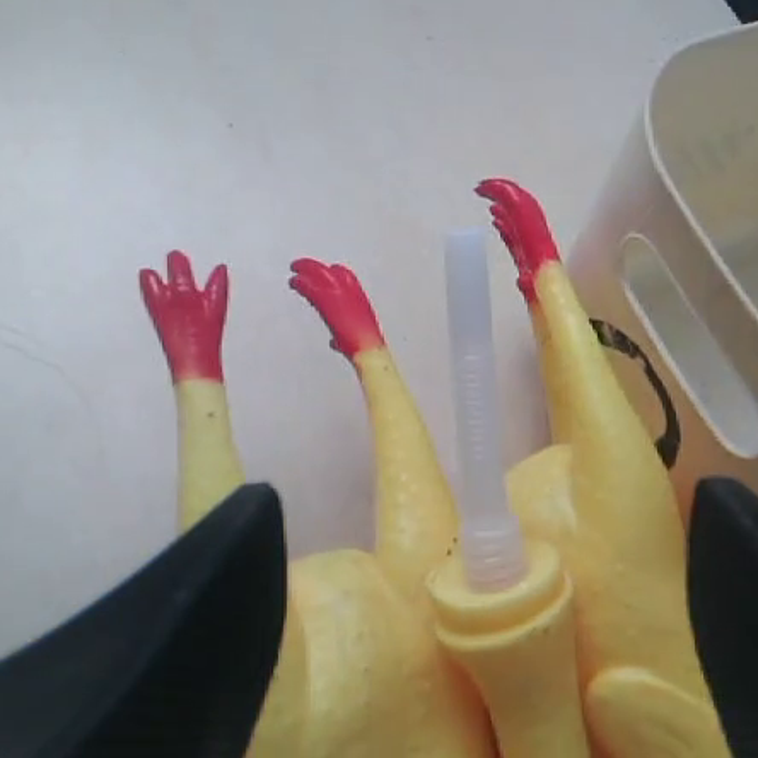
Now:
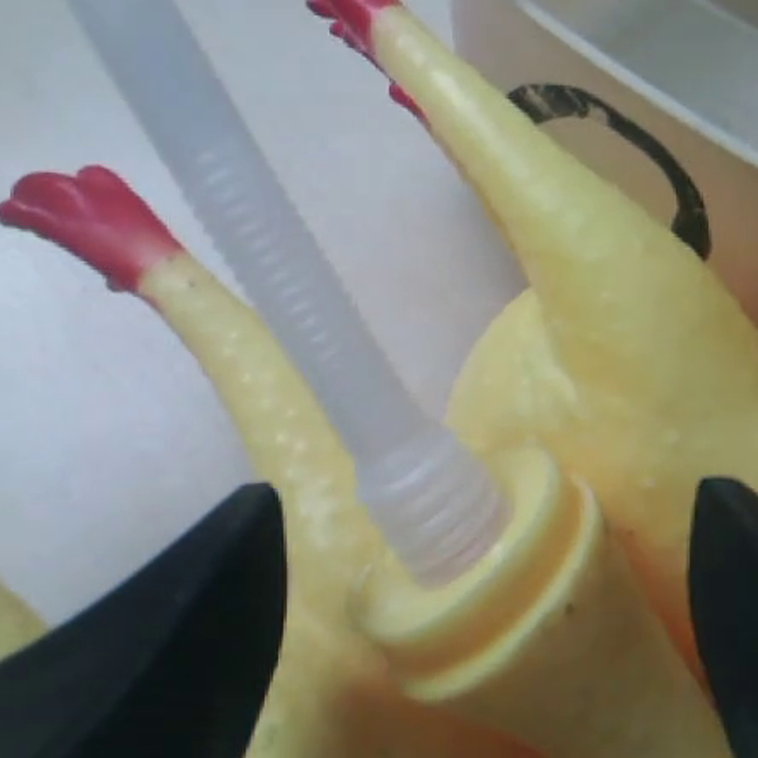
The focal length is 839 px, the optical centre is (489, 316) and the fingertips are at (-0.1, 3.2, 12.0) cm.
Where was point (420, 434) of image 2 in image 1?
[502, 514]
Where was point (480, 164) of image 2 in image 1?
[572, 372]
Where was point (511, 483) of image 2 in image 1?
[532, 556]
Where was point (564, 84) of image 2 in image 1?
[628, 337]
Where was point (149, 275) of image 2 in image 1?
[363, 353]
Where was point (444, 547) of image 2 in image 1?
[491, 574]
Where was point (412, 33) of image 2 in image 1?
[561, 282]
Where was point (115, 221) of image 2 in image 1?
[352, 310]
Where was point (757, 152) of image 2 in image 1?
[718, 431]
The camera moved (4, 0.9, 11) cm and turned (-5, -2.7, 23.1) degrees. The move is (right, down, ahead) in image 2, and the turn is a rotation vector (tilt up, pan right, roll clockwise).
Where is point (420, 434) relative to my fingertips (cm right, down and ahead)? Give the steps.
Match in image 1: (502, 514)
Lens distortion: small
With the camera's turn undone = (502, 514) rotated by (5, 2.7, -23.1) degrees = (601, 412)
Shift in x = 601 - 420 = 181 px
Pixels from centre = 601 - 489 = 112 px
Depth = (focal length * move right - pixels from centre * move ahead) / shift = (839 * 4 - 112 * 11) / 181 = (3356 - 1232) / 181 = 2124 / 181 = 11.7 cm
Right of the camera = (x - centre x) * depth / focal length = (420 - 489) * 11.7 / 839 = -1.0 cm
Down from the camera = (y - centre y) * depth / focal length = (434 - 316) * 11.7 / 839 = 1.6 cm
From the fingertips = (right, down, depth) - fingertips = (-1.0, 1.6, 11.7) - (-0.1, 3.2, 12.0) = (-0.9, -1.6, -0.3) cm
Between the fingers? maybe
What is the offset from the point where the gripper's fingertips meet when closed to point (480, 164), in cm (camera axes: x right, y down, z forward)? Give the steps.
Match in image 1: (572, 372)
Lens distortion: small
With the camera's turn undone = (572, 372) rotated by (5, 2.7, -23.1) degrees = (612, 256)
Shift in x = 612 - 480 = 132 px
Pixels from centre = 612 - 489 = 123 px
Depth = (focal length * move right - pixels from centre * move ahead) / shift = (839 * 4 - 123 * 11) / 132 = (3356 - 1353) / 132 = 2003 / 132 = 15.2 cm
Right of the camera = (x - centre x) * depth / focal length = (480 - 489) * 15.2 / 839 = -0.2 cm
Down from the camera = (y - centre y) * depth / focal length = (164 - 316) * 15.2 / 839 = -2.8 cm
From the fingertips = (right, down, depth) - fingertips = (-0.2, -2.8, 15.2) - (-0.1, 3.2, 12.0) = (-0.1, -6.0, 3.2) cm
Between the fingers? no
